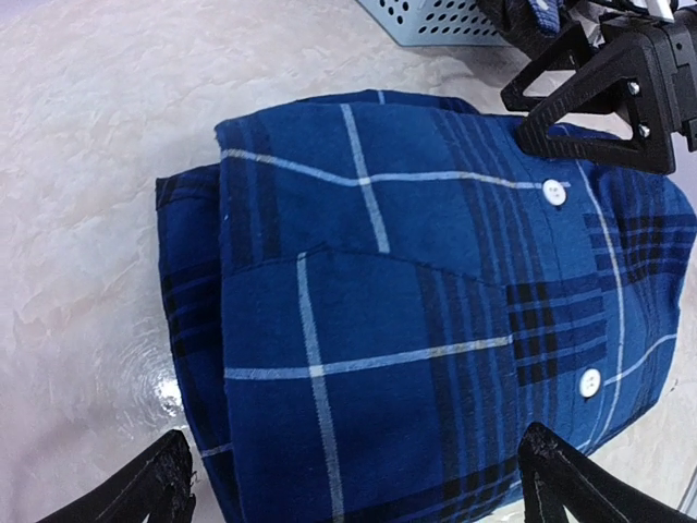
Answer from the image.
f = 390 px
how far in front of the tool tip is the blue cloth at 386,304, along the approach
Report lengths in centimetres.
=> The forward offset of the blue cloth at 386,304 from the gripper's fingertips along the gripper's axis is 3.5 cm.
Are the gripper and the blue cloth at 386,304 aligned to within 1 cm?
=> no
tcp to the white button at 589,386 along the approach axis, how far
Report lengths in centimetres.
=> The along-axis distance from the fingertips to the white button at 589,386 works out to 3.7 cm.
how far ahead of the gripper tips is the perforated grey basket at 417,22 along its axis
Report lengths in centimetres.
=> The remaining forward travel before the fingers are even with the perforated grey basket is 27.9 cm.
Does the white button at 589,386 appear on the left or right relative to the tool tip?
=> In this image, the white button at 589,386 sits on the gripper's right.
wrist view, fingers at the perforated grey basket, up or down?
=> In the gripper's camera frame, the direction toward the perforated grey basket is up.
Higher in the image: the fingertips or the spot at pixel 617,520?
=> In the image, the fingertips appear higher than the spot at pixel 617,520.
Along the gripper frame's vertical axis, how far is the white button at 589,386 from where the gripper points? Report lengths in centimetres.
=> The gripper's vertical error to the white button at 589,386, expressed in its own frame, is 2.1 cm down.
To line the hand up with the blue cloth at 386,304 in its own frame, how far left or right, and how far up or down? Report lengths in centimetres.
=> To center the blue cloth at 386,304 on the tool axis, the gripper moves 1.0 cm right and 2.5 cm up.
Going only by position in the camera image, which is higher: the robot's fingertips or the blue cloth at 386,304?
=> In the camera image, the blue cloth at 386,304 appears higher than the robot's fingertips.
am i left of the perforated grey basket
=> yes
